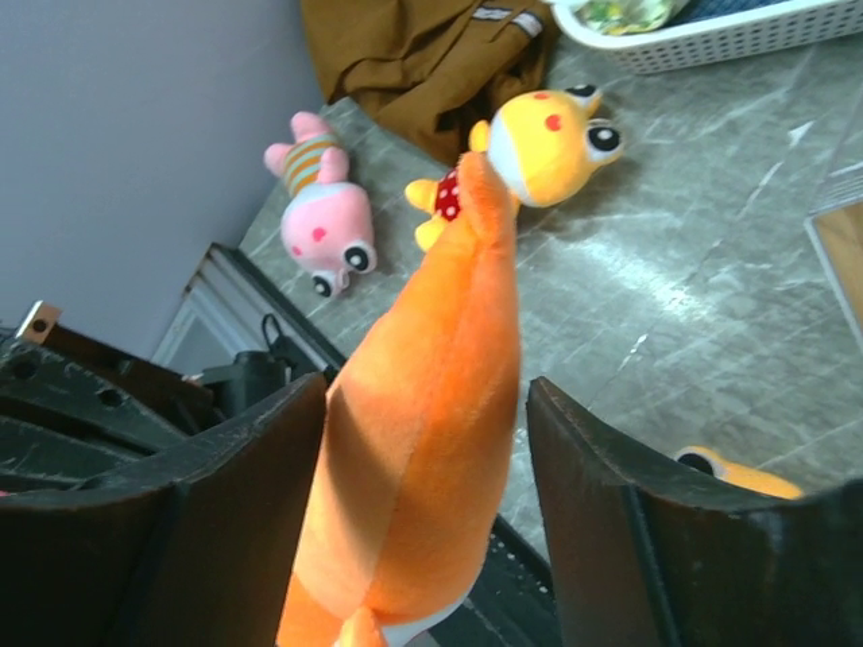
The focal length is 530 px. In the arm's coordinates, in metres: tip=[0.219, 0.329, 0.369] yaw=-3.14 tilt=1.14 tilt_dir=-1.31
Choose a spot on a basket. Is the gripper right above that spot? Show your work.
Basket: pixel (792, 23)
Going straight down, the gripper lands at: (422, 386)
Offset right in the image ~ 0.136 m
Offset up in the image ~ 0.285 m
Image right, in the arm's axes = (cos(yaw), sin(yaw)) = (cos(-3.14), sin(-3.14)) = (-1.000, -0.002)
Image up, in the arm's axes = (-sin(yaw), cos(yaw)) = (0.002, -1.000)
Move = offset right * image right + offset up * image up = 0.136 * (-1.000, -0.002) + 0.285 * (0.002, -1.000) = (-0.135, -0.285) m
New position = tip + move = (0.219, 0.329) + (-0.135, -0.285) = (0.084, 0.044) m
Length of the move = sqrt((-0.135)**2 + (-0.285)**2) = 0.315 m
Lined up (within 0.02 m)? 0.315 >= 0.02, so no
